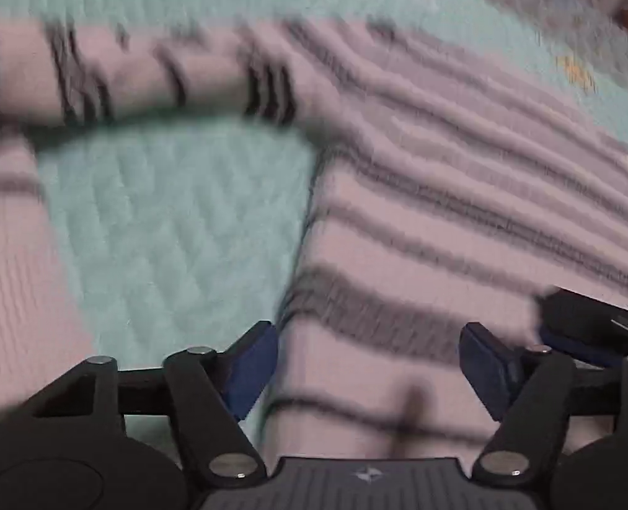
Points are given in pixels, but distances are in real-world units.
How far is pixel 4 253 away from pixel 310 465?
0.130 m

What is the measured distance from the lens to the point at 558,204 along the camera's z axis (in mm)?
275

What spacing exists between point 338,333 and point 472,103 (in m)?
0.237

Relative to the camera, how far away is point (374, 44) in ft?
1.047

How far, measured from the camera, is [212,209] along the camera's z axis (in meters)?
0.196

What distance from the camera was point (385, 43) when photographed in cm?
32.6

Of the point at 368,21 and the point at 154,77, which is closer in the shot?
the point at 154,77

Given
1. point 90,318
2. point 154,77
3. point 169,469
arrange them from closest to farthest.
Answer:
1. point 169,469
2. point 90,318
3. point 154,77

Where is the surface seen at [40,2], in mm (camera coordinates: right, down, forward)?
(-201, -171, 248)

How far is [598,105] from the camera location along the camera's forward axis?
490 millimetres

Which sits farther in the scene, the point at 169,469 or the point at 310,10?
the point at 310,10

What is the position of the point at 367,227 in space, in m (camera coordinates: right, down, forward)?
(0.023, -0.012, 0.202)

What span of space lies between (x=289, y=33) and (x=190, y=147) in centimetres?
13.6

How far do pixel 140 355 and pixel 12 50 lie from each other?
5.29 inches

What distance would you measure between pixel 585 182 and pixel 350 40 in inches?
8.34

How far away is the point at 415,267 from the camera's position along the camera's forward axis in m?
0.199

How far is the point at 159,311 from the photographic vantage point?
16.1 cm

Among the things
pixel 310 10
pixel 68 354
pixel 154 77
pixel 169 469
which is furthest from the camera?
pixel 310 10

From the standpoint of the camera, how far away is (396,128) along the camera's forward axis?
0.261m

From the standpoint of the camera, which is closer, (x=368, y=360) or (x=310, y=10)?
(x=368, y=360)

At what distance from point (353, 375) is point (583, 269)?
0.562ft

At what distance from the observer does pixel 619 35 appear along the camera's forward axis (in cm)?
97.4

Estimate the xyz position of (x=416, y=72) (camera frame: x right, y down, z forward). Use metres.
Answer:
(0.074, -0.135, 0.316)
